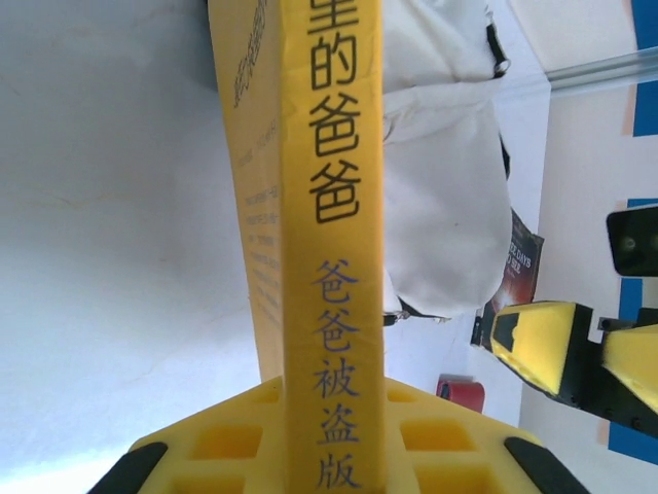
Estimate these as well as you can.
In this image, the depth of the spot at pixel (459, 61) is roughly 33.9 centimetres.
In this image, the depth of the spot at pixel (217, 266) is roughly 22.9 centimetres.
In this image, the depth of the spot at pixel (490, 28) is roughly 40.5 centimetres.
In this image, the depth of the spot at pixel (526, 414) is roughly 72.8 centimetres.
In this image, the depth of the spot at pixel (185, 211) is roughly 21.3 centimetres.
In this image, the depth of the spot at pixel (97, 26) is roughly 17.8 centimetres.
